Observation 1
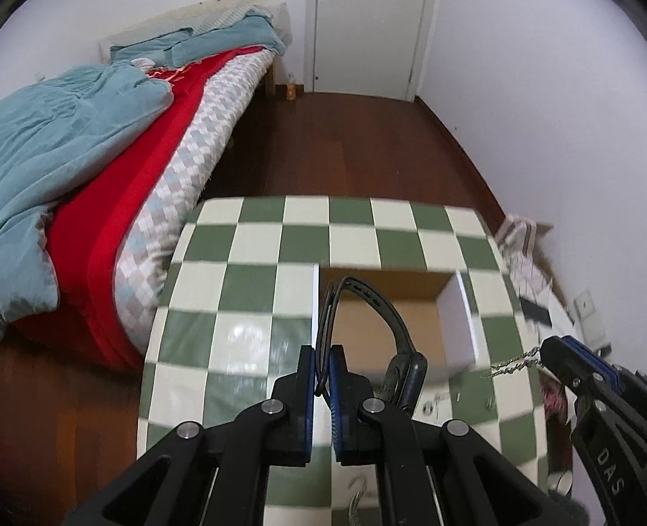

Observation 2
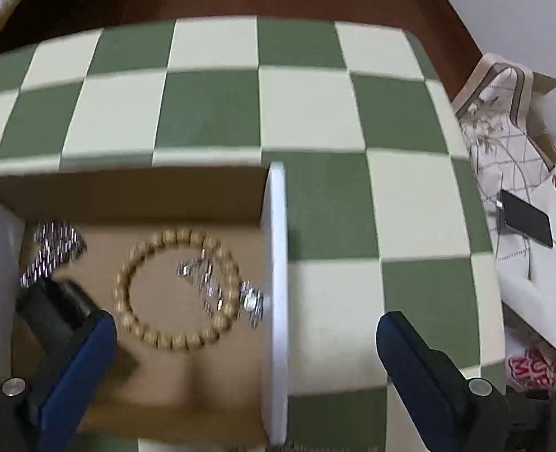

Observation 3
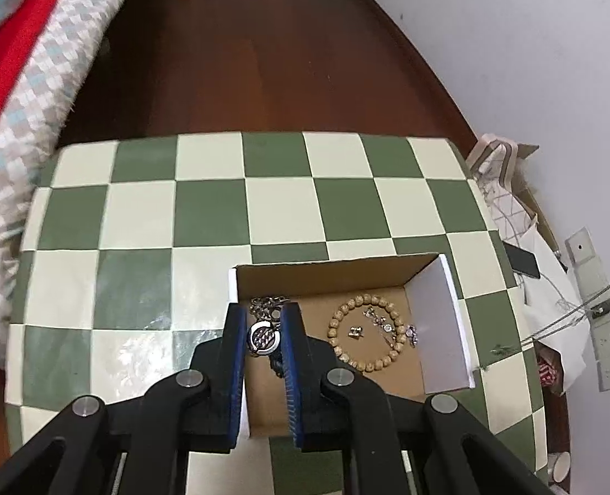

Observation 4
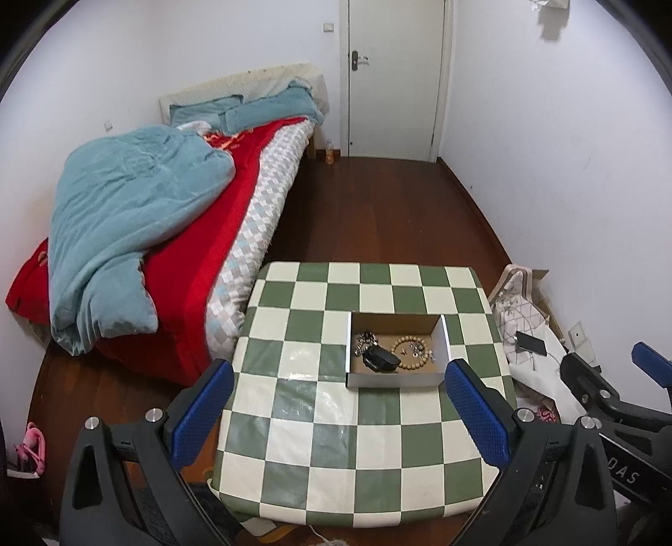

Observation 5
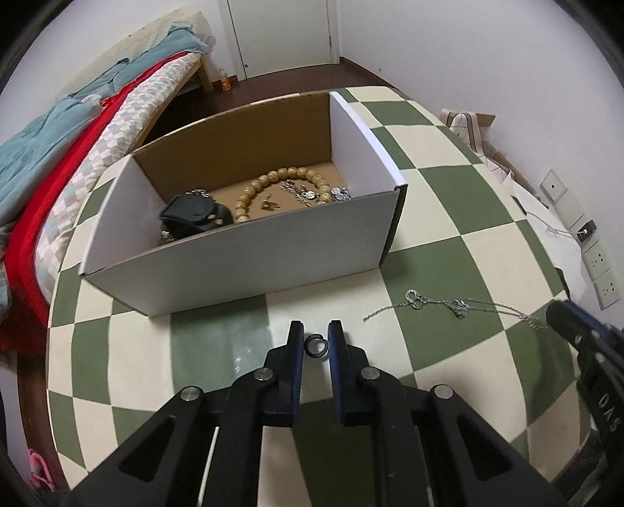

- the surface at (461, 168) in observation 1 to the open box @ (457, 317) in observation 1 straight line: 1.422 metres.
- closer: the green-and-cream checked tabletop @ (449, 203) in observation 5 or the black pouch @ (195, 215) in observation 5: The black pouch.
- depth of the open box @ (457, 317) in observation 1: 0.292 metres.
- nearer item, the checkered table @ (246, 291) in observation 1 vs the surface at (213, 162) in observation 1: The checkered table @ (246, 291) in observation 1.
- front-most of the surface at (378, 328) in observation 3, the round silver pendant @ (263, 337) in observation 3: The round silver pendant @ (263, 337) in observation 3.
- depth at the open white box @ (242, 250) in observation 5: 0.103 metres.
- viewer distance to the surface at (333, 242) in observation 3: 0.335 metres.
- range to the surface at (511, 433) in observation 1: 0.243 metres.
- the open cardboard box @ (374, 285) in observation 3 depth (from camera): 0.311 metres.
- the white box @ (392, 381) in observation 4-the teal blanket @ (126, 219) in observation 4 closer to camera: The white box.
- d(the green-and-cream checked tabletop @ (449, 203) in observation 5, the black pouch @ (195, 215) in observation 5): 0.187 metres.
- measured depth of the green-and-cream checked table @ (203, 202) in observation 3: 0.324 metres.
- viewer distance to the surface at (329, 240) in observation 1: 0.409 metres.
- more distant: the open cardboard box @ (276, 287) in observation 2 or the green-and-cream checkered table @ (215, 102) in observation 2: The green-and-cream checkered table.
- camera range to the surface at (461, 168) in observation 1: 1.387 metres.
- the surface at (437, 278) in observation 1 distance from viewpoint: 0.317 metres.
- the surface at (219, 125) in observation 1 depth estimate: 0.658 metres.
